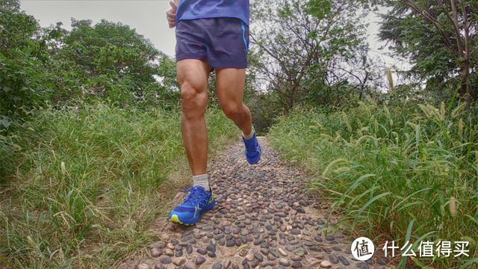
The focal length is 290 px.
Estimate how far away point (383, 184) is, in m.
1.326
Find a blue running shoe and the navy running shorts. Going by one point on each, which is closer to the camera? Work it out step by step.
Blue running shoe: pixel (193, 206), depth ≈ 142.2 cm
Navy running shorts: pixel (213, 42), depth ≈ 158.7 cm
Comparison: 142.2 < 158.7
Closer: blue running shoe
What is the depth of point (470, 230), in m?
1.124
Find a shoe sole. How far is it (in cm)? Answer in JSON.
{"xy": [192, 220], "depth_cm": 139.5}
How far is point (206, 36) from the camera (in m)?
1.585
